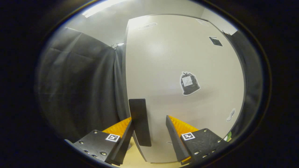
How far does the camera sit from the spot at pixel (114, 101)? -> Approx. 27.5 inches
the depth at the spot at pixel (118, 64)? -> Approx. 29.4 inches
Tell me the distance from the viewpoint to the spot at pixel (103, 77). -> Approx. 25.5 inches
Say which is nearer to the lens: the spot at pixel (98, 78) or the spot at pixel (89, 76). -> The spot at pixel (89, 76)
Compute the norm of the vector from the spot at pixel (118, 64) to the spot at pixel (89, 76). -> Approx. 13.9 inches
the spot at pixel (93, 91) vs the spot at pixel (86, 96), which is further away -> The spot at pixel (93, 91)
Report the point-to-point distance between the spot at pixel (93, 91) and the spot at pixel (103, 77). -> Approx. 7.5 inches
